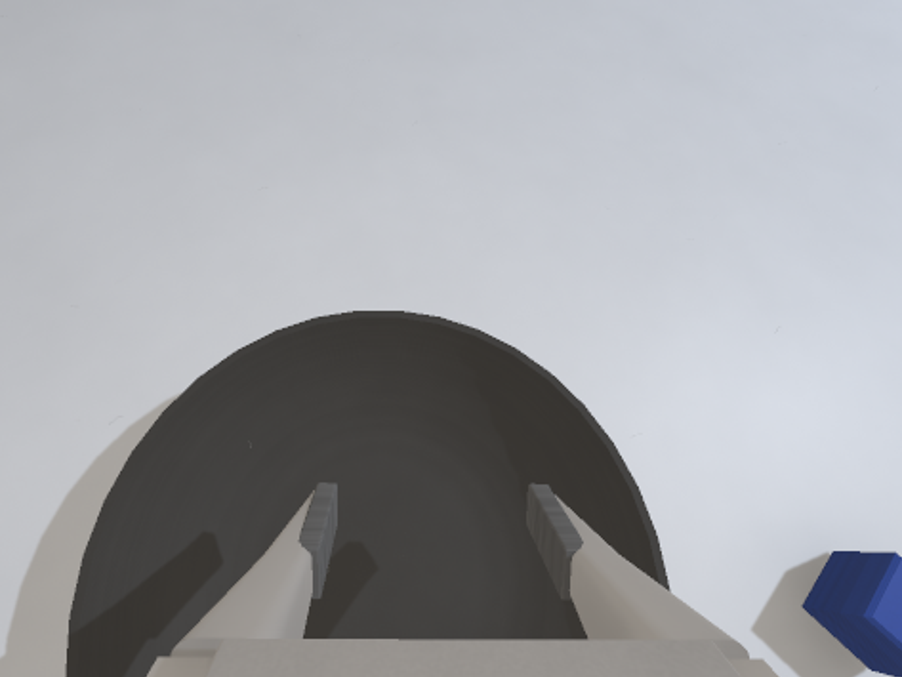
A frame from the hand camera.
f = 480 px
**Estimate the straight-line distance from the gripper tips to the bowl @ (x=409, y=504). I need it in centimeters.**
5.3

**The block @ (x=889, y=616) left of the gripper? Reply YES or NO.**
NO

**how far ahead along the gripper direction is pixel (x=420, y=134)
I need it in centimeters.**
15.9

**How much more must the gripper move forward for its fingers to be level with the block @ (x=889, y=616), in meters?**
0.013

